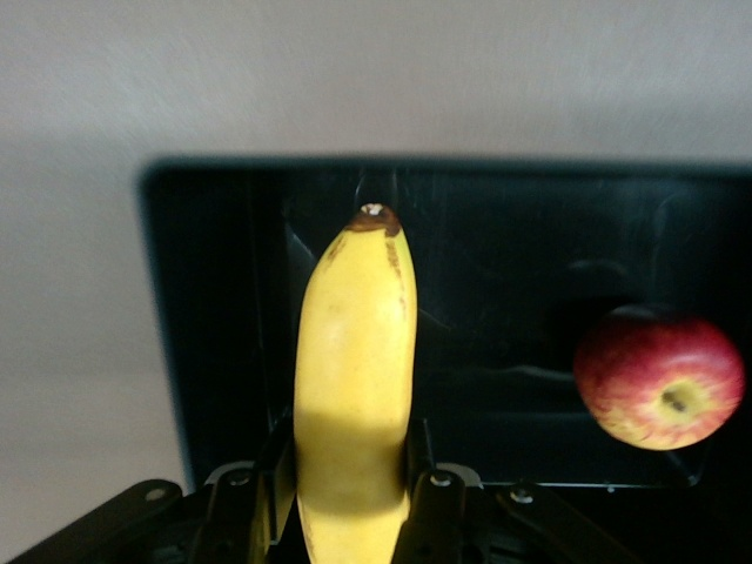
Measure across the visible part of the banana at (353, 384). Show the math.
True size ~ 3.5 cm
Edge pixels: (295, 381), (412, 387)
Size in pixels = sqrt((412 - 295)**2 + (387 - 381)**2) = 117 px
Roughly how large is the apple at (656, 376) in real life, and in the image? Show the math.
True size ~ 7.5 cm
Edge pixels: (604, 429), (710, 322)
Size in pixels = sqrt((710 - 604)**2 + (429 - 322)**2) = 151 px
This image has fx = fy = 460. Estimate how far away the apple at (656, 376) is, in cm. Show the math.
Depth = focal length * true size / size in pixels = 460 * 7.5 / 151 = 22.8 cm
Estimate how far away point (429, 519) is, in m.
0.096
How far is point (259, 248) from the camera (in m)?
0.268
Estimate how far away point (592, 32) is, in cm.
22.6
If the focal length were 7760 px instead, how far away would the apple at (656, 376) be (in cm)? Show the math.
Depth = focal length * true size / size in pixels = 7760 * 7.5 / 151 = 385.4 cm
